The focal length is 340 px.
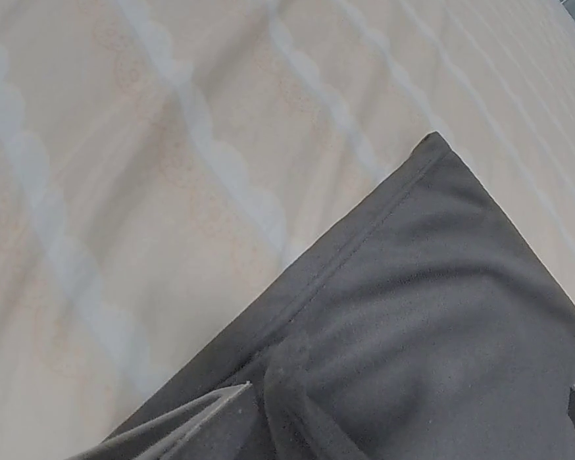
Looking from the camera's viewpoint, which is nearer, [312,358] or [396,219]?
[312,358]

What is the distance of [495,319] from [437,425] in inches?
3.07

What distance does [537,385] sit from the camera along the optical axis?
6.83 inches

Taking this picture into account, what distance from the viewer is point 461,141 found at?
234 millimetres

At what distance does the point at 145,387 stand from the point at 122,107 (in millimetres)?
115

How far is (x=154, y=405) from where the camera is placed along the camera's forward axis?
11.9cm

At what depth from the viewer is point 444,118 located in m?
0.235

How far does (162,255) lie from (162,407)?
0.056 m

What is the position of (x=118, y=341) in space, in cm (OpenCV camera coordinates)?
(-6.4, 4.0, 12.4)

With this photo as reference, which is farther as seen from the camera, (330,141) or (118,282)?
(330,141)

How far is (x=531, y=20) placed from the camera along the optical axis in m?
0.462

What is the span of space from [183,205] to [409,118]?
0.158 m

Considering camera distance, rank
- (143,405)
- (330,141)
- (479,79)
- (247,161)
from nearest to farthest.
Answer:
1. (143,405)
2. (247,161)
3. (330,141)
4. (479,79)

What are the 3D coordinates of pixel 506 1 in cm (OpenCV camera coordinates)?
(33.9, -40.1, 42.9)

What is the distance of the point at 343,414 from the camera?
13.5 cm

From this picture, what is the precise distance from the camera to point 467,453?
14.4 centimetres

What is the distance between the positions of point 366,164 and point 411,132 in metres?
0.052

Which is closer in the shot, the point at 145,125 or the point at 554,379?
the point at 145,125

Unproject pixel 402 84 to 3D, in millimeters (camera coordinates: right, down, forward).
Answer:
(79, -108, 229)

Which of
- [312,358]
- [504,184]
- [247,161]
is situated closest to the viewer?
[312,358]

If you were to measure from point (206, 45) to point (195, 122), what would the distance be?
50 mm

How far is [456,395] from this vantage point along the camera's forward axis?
0.153 m

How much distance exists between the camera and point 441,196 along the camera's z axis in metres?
0.196
